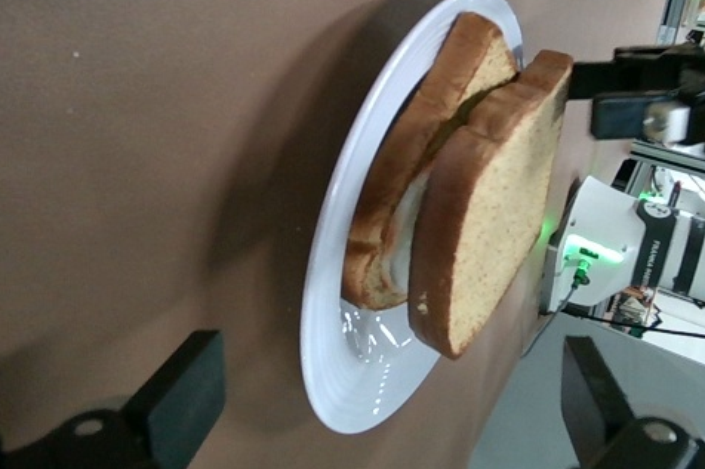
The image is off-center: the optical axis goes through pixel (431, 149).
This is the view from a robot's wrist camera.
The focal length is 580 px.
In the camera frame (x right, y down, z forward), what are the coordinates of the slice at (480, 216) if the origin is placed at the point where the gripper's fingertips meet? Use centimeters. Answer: (3.0, -3.5, 7.0)
